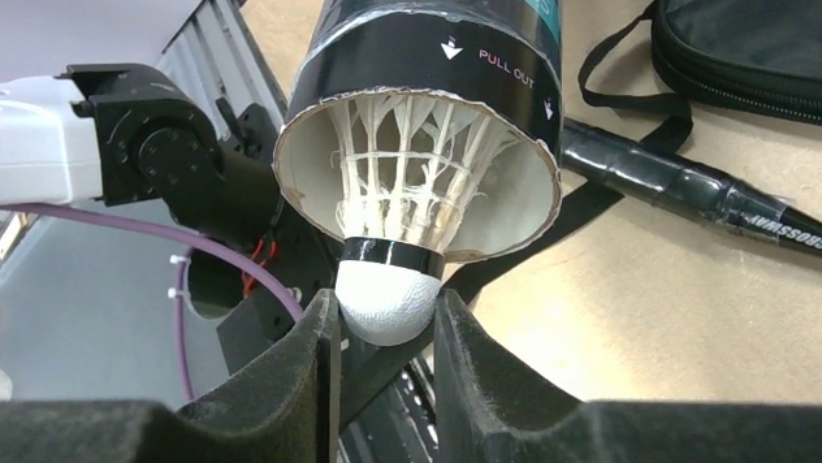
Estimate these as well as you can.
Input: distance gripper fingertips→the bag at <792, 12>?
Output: Roughly 8.6 inches
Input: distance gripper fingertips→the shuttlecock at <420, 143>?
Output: Roughly 1.8 inches
